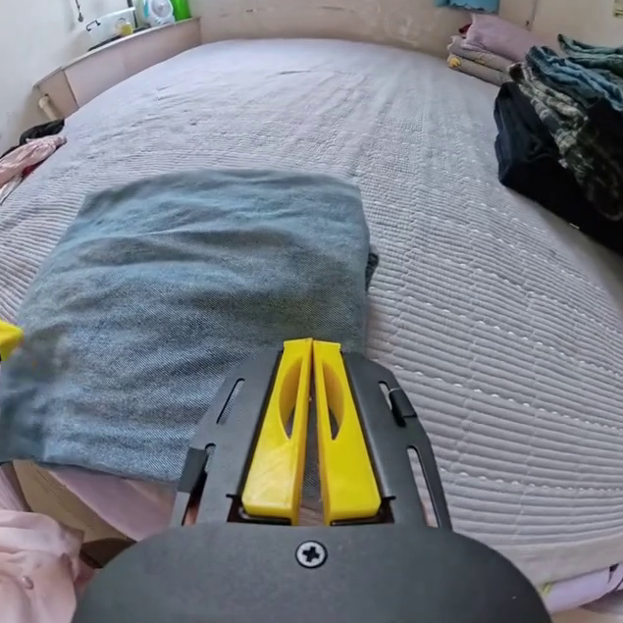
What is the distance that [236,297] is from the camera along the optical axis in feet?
0.491

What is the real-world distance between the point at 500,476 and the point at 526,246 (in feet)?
0.834

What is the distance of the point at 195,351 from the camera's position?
0.139 m

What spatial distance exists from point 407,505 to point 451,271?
22.8 cm

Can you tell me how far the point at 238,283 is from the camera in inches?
6.03

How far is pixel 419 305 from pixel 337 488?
0.181m

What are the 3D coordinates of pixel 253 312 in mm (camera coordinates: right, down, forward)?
(-31, 0, 148)

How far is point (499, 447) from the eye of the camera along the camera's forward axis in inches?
6.05

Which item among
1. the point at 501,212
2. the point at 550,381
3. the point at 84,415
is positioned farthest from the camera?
the point at 501,212

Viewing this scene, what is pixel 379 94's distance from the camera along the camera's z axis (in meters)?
0.509

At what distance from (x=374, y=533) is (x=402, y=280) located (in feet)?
0.680

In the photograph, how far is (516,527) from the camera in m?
0.122

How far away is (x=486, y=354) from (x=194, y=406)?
0.209 metres

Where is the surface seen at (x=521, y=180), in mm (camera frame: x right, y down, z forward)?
(296, -196, 304)

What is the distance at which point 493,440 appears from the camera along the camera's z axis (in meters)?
0.157

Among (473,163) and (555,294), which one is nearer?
(555,294)

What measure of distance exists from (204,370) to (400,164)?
349 millimetres

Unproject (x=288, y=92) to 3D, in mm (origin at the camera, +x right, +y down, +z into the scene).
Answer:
(-51, -480, 503)

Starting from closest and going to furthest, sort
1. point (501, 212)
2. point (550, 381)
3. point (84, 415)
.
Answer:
point (84, 415) < point (550, 381) < point (501, 212)

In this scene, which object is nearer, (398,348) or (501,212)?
(398,348)

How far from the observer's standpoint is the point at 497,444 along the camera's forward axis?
6.10 inches

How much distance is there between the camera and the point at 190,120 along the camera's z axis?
1.440 ft

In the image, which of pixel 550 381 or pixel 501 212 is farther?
pixel 501 212
